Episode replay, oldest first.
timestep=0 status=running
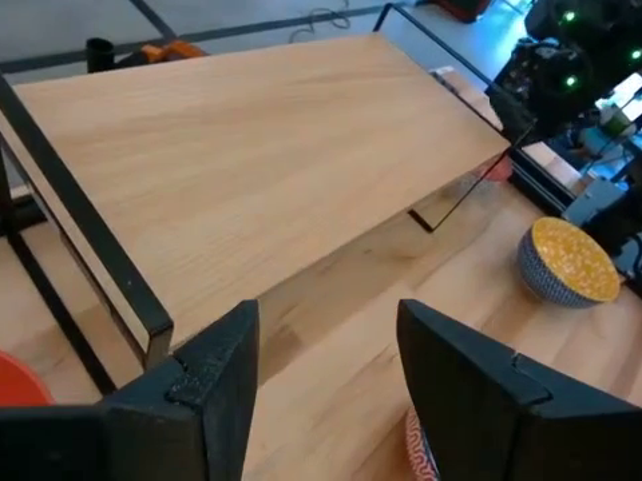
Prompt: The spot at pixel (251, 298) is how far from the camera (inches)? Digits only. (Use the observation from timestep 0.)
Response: 9.3

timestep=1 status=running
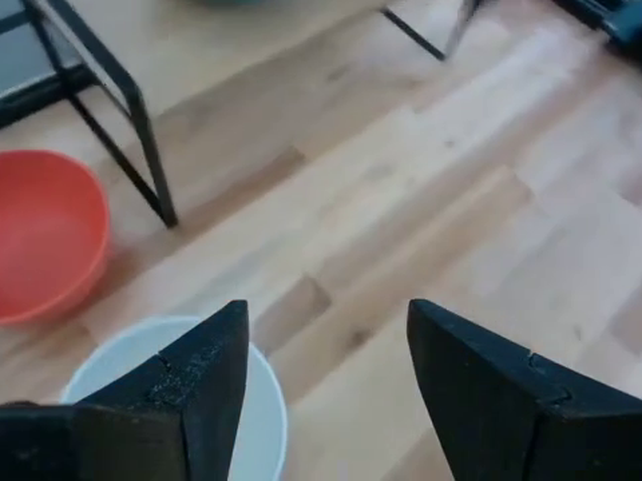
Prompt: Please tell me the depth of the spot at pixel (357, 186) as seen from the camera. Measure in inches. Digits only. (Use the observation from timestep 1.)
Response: 18.5

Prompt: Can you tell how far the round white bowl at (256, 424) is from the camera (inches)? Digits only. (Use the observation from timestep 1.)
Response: 12.4

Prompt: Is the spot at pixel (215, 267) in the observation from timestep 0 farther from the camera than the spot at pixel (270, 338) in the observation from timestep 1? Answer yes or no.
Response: No.

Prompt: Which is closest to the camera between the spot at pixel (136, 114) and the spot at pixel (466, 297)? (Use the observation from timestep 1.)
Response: spot at pixel (136, 114)

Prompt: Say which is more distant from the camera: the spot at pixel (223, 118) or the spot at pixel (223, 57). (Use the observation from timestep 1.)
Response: spot at pixel (223, 118)

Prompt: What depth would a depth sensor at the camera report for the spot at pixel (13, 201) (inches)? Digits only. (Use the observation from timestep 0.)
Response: 14.0

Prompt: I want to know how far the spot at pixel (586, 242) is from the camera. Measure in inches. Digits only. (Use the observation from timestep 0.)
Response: 23.0

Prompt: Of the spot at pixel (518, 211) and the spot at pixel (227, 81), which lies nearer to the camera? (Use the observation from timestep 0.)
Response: spot at pixel (227, 81)

